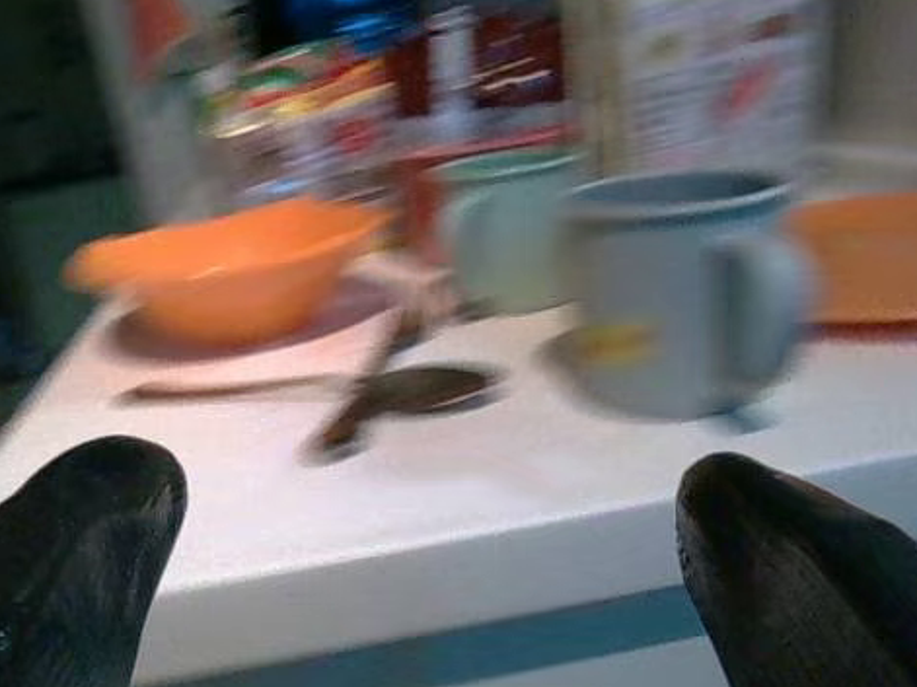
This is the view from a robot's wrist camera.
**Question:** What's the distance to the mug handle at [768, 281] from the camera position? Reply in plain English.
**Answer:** The camera sees the mug handle at [768, 281] at a depth of 25.4 centimeters.

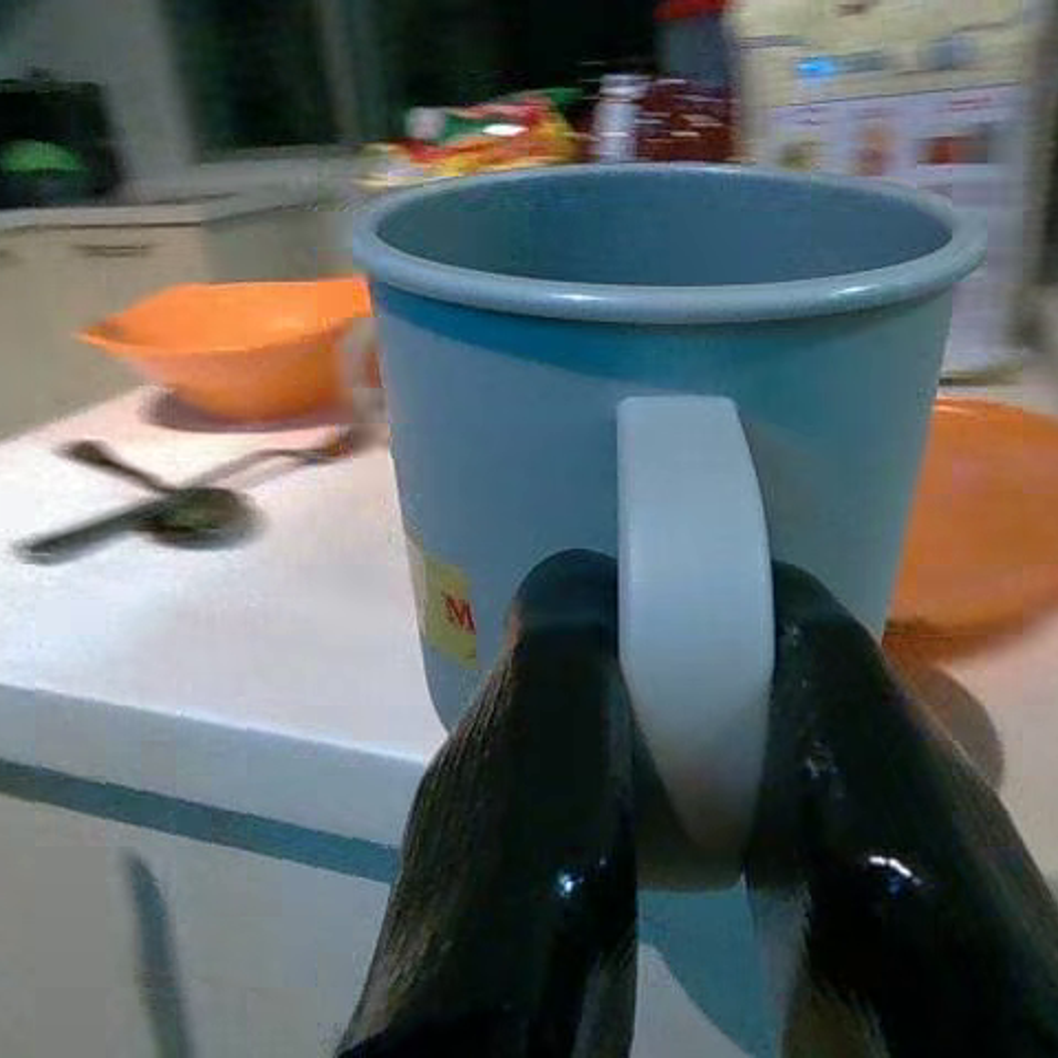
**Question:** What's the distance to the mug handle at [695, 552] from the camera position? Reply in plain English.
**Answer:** The camera sees the mug handle at [695, 552] at a depth of 7.3 centimeters.

